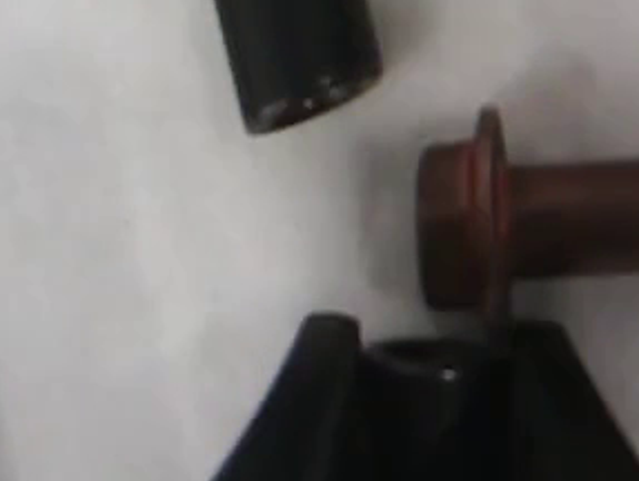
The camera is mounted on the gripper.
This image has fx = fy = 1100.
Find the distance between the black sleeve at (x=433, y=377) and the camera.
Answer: about 10.4 centimeters
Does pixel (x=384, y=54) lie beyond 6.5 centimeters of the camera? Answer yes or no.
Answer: yes
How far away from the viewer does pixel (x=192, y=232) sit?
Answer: about 13.8 centimeters
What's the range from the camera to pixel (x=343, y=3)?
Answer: about 11.7 centimeters
